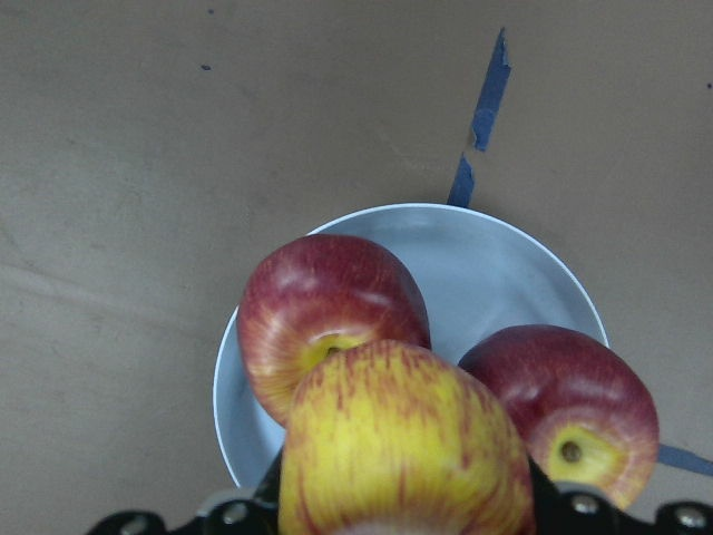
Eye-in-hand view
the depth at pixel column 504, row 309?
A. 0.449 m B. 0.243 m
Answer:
B. 0.243 m
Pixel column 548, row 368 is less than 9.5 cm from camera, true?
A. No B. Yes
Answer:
A. No
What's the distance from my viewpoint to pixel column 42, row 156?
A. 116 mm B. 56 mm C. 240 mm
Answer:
C. 240 mm
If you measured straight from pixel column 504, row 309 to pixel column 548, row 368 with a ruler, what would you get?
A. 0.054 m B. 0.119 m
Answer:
A. 0.054 m
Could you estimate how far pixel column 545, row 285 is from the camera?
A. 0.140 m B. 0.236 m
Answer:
B. 0.236 m
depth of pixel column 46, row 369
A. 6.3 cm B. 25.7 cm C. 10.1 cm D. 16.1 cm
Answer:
B. 25.7 cm
